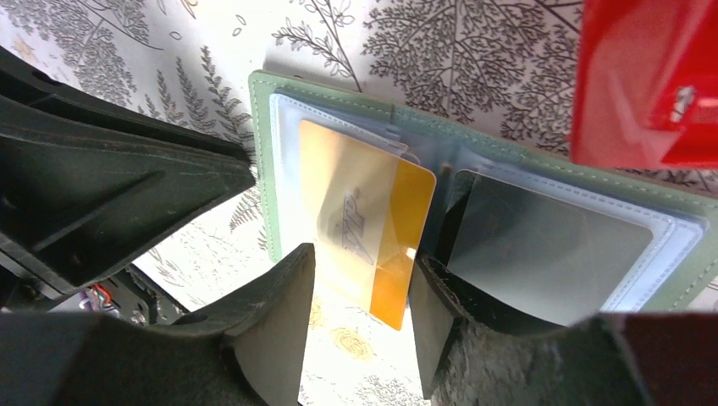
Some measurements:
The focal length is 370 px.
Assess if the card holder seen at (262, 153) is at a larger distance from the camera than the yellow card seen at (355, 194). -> yes
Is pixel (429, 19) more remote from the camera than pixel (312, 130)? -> no
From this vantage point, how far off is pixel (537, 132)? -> 4.2 inches
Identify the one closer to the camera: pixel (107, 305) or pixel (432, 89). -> pixel (432, 89)
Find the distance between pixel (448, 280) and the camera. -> 4.0 inches
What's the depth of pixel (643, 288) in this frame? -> 4.6 inches
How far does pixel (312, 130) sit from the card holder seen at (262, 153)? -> 1.4 inches
